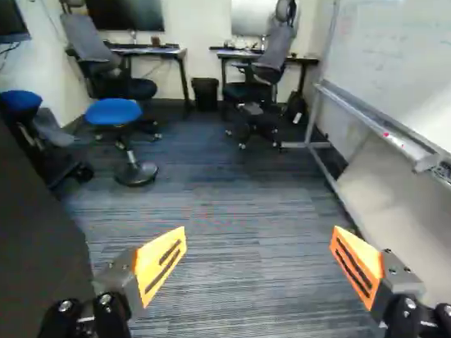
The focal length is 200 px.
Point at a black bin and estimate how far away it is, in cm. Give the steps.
Pixel: (206, 87)
Endpoints: (195, 94), (216, 94)
Span in the image = 216 - 195 = 21 px
Actual span ~ 29.9 cm
Depth = focal length * actual span / span in the image = 200 * 29.9 / 21 = 284.8 cm
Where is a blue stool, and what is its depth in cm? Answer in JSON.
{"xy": [109, 114], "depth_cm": 120.4}
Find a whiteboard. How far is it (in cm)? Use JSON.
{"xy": [419, 50], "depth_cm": 78.5}
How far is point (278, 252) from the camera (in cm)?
116.2
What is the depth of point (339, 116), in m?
1.939
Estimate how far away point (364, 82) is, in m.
1.135
